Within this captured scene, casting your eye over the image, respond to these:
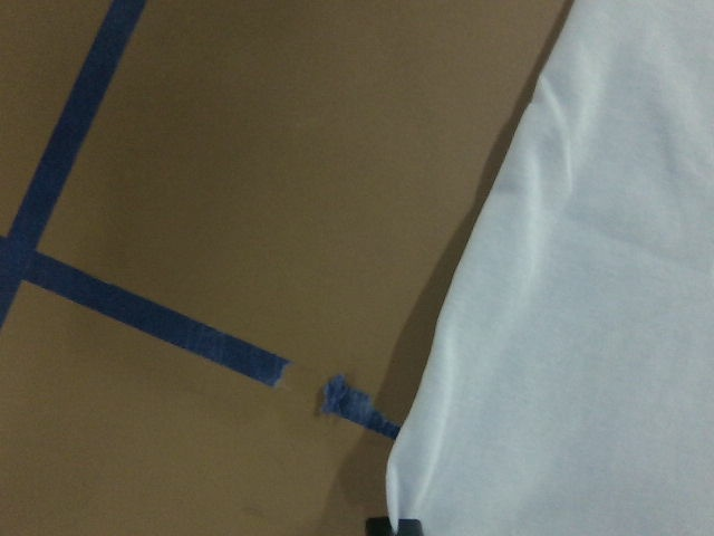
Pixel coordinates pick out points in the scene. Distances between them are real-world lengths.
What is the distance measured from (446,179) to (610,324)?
0.07m

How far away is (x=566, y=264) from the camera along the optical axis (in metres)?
0.17

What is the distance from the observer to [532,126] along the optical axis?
0.17 metres

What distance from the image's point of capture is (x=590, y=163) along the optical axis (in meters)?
0.17

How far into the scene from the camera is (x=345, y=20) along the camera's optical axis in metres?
0.17

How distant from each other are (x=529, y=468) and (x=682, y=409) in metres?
0.06

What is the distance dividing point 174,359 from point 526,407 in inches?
4.58

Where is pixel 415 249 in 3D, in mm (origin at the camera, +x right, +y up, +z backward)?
(19, 7, -170)

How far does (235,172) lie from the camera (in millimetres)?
169

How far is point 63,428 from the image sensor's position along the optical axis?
168 millimetres

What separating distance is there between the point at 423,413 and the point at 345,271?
0.05 m

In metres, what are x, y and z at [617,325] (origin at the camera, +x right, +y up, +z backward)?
(0.086, -0.018, -0.172)

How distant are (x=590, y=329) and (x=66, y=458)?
0.18m

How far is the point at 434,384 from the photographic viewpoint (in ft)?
0.56

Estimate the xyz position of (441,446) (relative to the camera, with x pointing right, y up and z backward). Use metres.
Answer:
(0.027, -0.057, -0.170)

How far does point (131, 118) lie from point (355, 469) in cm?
13.5

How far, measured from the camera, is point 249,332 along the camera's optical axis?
0.555 feet

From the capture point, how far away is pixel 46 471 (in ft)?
0.55
